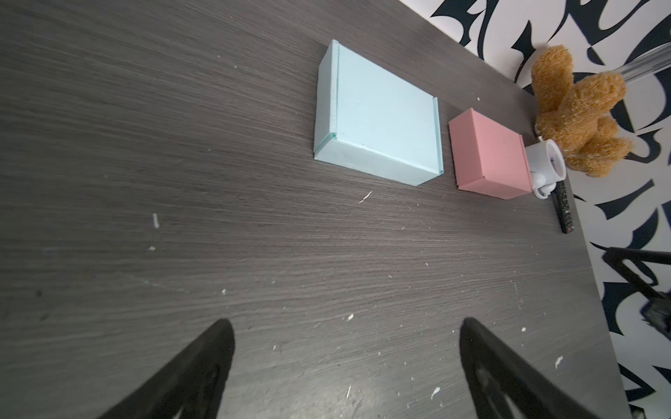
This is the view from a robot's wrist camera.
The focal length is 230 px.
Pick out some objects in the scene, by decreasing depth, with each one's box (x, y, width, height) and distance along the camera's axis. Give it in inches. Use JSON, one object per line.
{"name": "black remote control", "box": [551, 181, 22, 53], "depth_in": 21.1}
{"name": "white mug", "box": [525, 136, 42, 63], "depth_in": 19.0}
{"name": "brown plush toy", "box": [532, 45, 101, 132], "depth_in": 18.4}
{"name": "pink box", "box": [449, 108, 83, 91], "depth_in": 13.7}
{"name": "light blue box", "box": [314, 40, 129, 146], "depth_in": 9.5}

